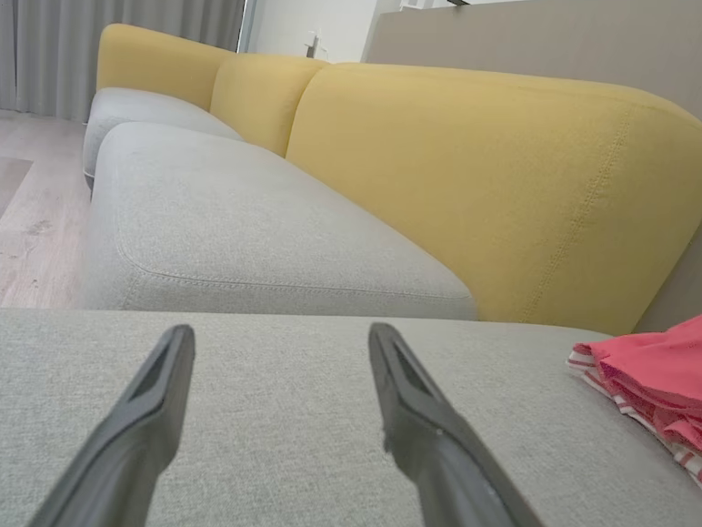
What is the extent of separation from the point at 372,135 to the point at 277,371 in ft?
3.086

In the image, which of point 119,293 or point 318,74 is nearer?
point 119,293

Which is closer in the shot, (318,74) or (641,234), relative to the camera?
(641,234)

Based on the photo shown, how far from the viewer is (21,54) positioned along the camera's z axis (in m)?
2.638

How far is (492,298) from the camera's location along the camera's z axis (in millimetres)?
765

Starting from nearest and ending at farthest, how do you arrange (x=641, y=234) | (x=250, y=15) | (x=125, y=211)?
(x=125, y=211) < (x=641, y=234) < (x=250, y=15)

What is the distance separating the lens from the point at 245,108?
6.328 feet

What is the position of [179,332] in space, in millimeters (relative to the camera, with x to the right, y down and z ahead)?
(-38, 15, 94)

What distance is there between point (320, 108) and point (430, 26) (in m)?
0.443

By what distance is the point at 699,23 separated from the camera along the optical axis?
0.873 metres

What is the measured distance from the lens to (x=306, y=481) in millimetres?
194

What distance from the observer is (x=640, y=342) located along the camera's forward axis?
0.389 meters

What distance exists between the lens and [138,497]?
0.064 meters

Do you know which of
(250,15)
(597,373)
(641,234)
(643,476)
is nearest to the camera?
(643,476)

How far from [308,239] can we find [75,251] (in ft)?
2.834

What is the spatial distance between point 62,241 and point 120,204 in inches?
29.03

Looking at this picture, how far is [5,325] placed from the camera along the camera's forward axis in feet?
0.810

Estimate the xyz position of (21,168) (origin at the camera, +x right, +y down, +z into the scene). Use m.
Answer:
(-1.347, -0.400, 1.652)

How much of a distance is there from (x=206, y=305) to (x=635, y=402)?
1.309 ft

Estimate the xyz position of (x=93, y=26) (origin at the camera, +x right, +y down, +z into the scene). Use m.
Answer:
(-1.695, -1.578, 2.793)

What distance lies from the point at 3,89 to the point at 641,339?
11.782 ft

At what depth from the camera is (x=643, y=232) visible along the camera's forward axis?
72.9 centimetres

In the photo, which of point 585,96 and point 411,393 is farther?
point 585,96
